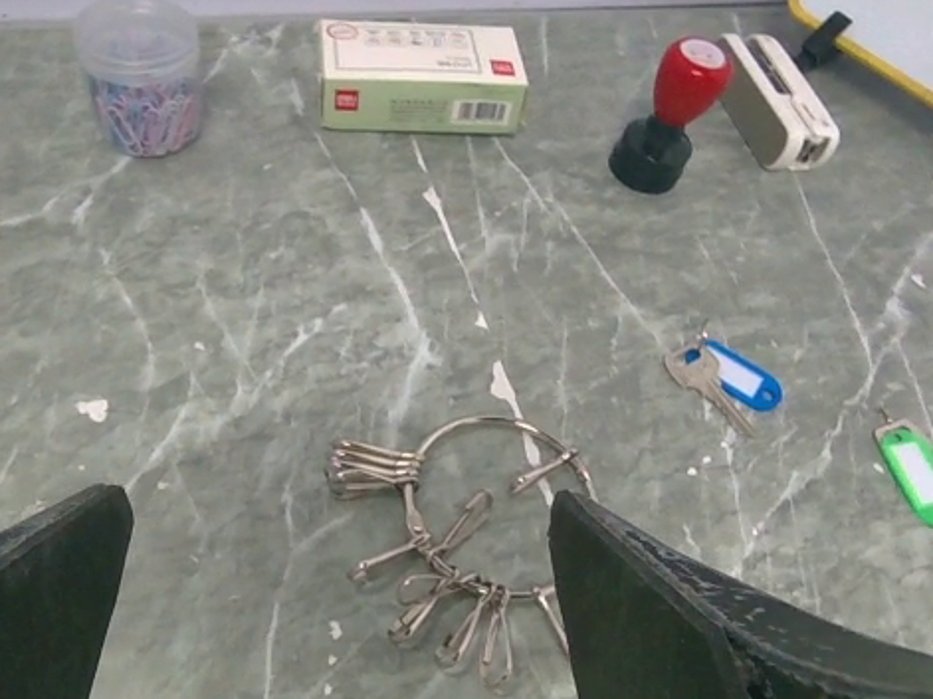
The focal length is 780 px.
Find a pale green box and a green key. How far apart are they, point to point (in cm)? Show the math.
Pale green box: pixel (395, 78), depth ~ 40.7 cm
Green key: pixel (914, 464), depth ~ 35.4 cm
Gap in the image plane ~ 31.1 cm
Depth gap = 40.7 - 35.4 = 5.3 cm
Distance = sqrt(gap in the image plane**2 + depth gap**2) = sqrt(31.1**2 + 5.3**2) = 31.5 cm
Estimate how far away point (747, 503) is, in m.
0.34
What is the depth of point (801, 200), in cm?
45.0
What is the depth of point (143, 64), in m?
0.37
